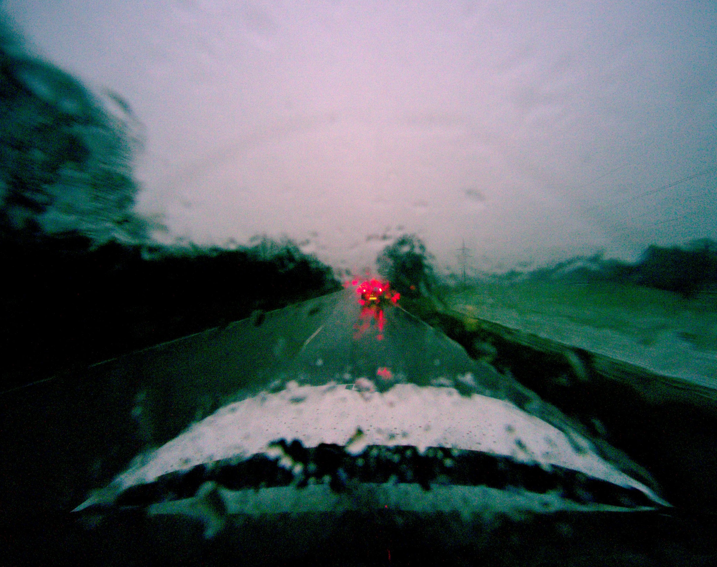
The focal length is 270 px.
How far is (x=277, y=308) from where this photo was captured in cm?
1740

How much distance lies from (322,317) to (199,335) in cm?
528

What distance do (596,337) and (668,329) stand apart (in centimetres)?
756

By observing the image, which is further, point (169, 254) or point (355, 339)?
point (169, 254)

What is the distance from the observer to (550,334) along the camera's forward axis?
20890mm

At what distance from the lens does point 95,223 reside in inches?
448

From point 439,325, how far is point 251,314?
370 inches

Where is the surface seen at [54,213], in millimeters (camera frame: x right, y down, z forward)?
(-14076, -3061, 12206)

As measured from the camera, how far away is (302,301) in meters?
23.7

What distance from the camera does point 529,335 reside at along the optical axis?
64.1 feet

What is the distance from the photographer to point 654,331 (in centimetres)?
2107

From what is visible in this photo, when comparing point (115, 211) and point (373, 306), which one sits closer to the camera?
point (115, 211)

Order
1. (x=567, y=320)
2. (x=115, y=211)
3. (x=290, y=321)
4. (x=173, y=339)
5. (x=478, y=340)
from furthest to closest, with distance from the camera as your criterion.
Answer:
(x=567, y=320)
(x=115, y=211)
(x=290, y=321)
(x=173, y=339)
(x=478, y=340)

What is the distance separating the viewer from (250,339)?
25.1ft

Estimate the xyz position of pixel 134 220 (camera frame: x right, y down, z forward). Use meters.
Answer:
(-11.00, -2.90, 12.88)

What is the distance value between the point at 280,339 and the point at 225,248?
1873 cm

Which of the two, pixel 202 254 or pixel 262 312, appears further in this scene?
pixel 202 254

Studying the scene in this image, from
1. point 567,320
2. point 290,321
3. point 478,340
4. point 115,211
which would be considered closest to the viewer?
point 478,340

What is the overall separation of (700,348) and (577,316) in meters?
15.2

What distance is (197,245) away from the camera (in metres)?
19.1

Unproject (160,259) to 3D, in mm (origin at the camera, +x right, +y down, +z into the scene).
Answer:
(-11111, -1211, 14712)

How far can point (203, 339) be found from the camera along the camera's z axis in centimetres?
779

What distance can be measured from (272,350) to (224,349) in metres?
1.21
